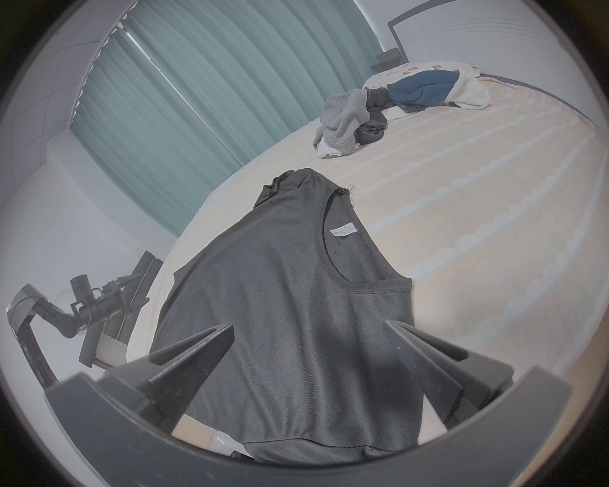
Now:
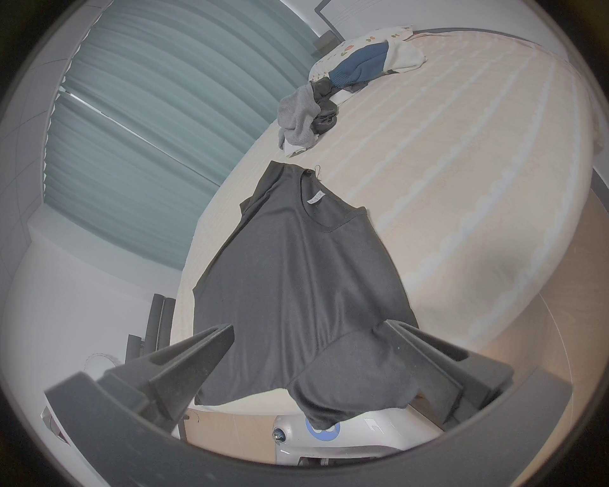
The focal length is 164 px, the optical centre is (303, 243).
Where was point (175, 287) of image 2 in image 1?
[166, 251]
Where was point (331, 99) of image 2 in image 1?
[383, 112]
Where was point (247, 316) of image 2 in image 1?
[220, 320]
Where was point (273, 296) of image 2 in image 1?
[255, 312]
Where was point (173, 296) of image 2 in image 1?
[162, 259]
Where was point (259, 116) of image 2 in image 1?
[302, 111]
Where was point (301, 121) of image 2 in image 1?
[345, 123]
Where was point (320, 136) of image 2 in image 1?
[361, 146]
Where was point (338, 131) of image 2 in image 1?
[383, 146]
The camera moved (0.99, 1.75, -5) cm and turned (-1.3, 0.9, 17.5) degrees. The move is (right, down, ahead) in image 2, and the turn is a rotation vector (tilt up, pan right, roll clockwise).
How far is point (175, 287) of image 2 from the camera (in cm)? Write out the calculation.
Match in image 1: (166, 251)
Lens distortion: too large to triangulate
Depth: about 204.6 cm
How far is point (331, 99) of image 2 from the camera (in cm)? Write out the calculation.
Match in image 1: (383, 112)
Lens distortion: too large to triangulate
Depth: about 40.9 cm
